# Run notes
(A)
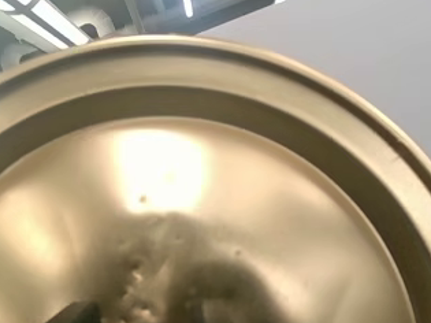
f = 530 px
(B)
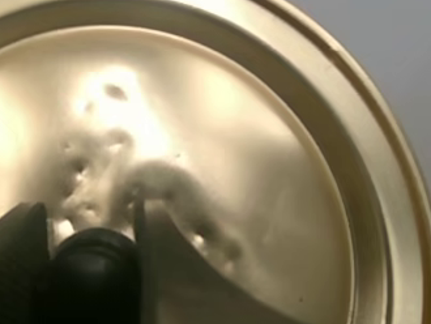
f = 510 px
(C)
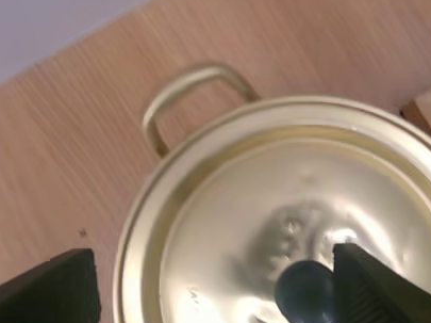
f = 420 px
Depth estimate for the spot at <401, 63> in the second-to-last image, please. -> Its depth is about 0.412 metres.
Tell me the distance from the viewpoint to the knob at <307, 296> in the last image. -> The depth is 0.152 metres.
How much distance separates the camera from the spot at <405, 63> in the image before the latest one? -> It's roughly 0.412 metres from the lens.
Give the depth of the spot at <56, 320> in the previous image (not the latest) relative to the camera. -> It's about 0.116 metres away.
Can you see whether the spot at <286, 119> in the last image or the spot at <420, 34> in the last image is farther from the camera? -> The spot at <420, 34> in the last image is the farther one.
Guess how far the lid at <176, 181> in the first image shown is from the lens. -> Estimated at 0.148 metres.
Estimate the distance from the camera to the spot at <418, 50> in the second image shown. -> Maybe 0.407 metres.
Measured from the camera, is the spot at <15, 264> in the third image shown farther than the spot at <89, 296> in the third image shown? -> yep
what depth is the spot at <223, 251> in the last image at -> Roughly 0.185 metres from the viewpoint.
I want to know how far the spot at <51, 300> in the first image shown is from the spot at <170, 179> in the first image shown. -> Best guess: 0.046 metres.
